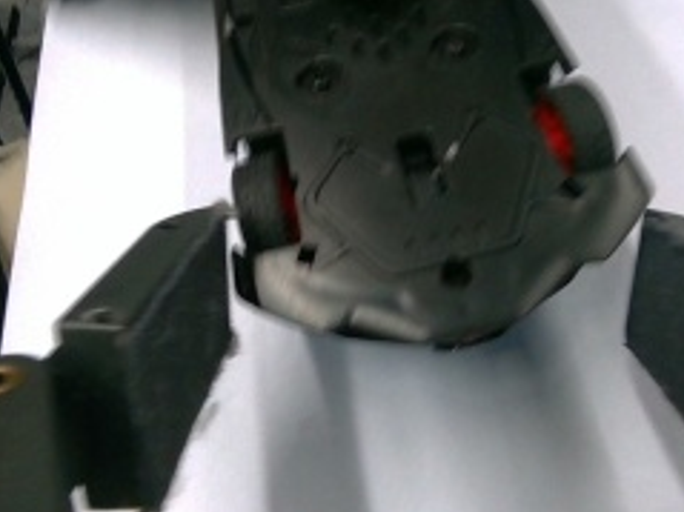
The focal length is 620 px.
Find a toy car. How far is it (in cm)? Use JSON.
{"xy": [439, 187], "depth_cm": 8.9}
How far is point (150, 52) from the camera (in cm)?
18.2
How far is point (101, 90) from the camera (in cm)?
17.5
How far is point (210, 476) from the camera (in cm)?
11.5
